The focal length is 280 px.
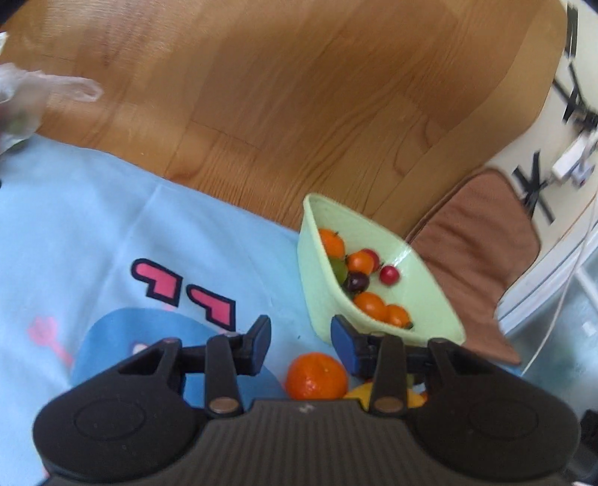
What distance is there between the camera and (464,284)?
468 mm

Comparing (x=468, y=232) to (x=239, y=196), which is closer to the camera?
(x=239, y=196)

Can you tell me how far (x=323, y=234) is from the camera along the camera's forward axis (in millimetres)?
268

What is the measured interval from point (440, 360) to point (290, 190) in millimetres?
281

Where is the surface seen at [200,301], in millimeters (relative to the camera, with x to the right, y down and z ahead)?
(-70, 29, 173)

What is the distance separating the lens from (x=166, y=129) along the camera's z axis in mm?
252

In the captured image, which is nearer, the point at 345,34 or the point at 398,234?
the point at 345,34

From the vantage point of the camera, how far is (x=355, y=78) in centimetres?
23.7

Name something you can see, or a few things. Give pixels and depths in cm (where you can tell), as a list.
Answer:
- basket (434, 298): 28.9 cm
- crumpled clear plastic bag (22, 101)

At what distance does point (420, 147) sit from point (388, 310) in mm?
203

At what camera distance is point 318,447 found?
0.046 meters

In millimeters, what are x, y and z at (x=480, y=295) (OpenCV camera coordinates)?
(362, 80, 498)

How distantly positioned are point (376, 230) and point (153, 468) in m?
0.326

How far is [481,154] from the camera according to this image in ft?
1.003

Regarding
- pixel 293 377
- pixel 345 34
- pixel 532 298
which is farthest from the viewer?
pixel 532 298

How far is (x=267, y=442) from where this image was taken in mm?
46

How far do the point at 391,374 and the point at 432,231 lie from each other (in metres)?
0.358

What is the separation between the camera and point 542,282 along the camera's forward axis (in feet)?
1.632
